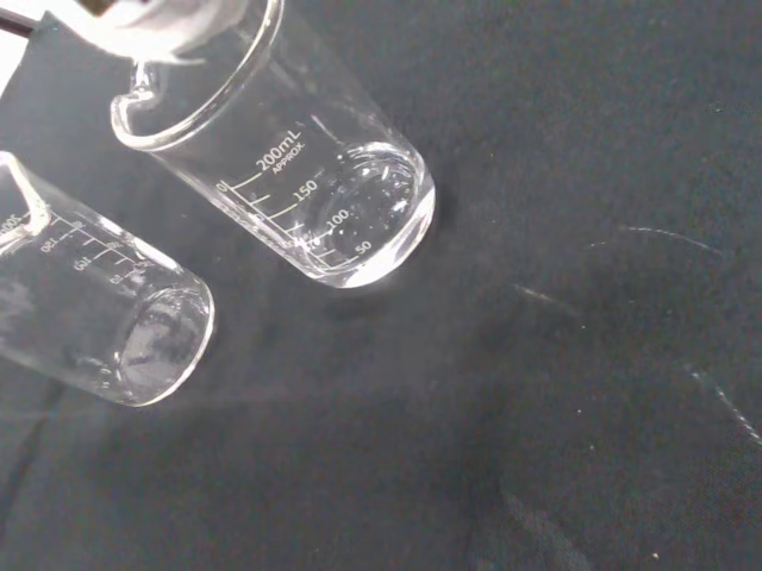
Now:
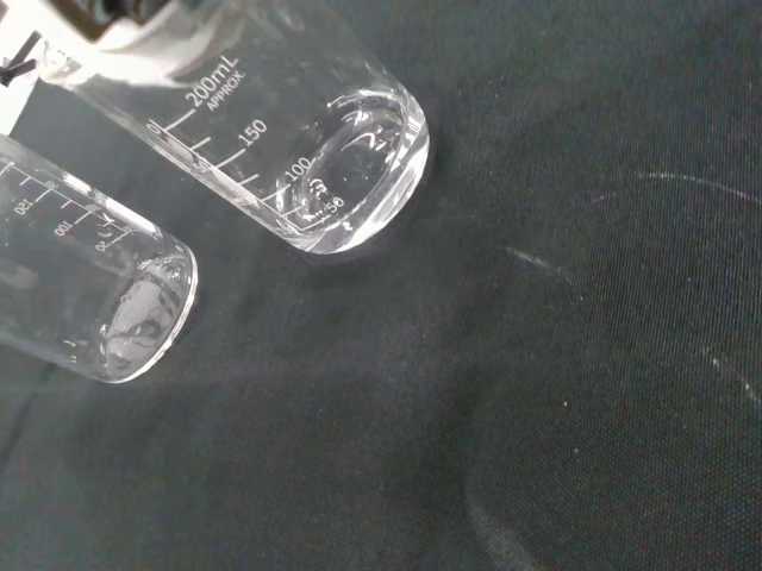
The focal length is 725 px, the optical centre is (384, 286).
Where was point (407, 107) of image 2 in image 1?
[414, 162]
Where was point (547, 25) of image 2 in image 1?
[530, 97]
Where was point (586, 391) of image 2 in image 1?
[595, 401]
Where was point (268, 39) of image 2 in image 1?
[320, 115]
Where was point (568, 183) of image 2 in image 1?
[563, 233]
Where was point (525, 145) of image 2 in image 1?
[522, 199]
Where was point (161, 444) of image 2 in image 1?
[197, 460]
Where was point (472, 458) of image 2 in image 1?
[503, 458]
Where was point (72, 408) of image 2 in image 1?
[89, 431]
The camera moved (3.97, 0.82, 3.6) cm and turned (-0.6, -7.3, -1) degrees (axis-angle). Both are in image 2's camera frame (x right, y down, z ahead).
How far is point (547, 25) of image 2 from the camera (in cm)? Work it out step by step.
Match in image 1: (530, 97)
Lens distortion: small
Corrected for the turn = (530, 97) rotated by (0.6, 7.3, 1) degrees = (633, 86)
Disparity in x = 633 - 547 = 86 px
Pixels from centre = 633 - 384 = 249 px
Depth = (focal length * move right - pixels from centre * move ahead) / disparity = (725 * 3.97 - 249 * 3.6) / 86 = (2878.25 - 896.4) / 86 = 1981.85 / 86 = 23.0 cm
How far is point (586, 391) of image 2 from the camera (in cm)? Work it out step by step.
Match in image 1: (595, 401)
Lens distortion: small
Corrected for the turn = (595, 401) rotated by (0.6, 7.3, 1) degrees = (697, 403)
Disparity in x = 697 - 586 = 111 px
Pixels from centre = 697 - 384 = 313 px
Depth = (focal length * move right - pixels from centre * move ahead) / disparity = (725 * 3.97 - 313 * 3.6) / 111 = (2878.25 - 1126.8) / 111 = 1751.45 / 111 = 15.8 cm
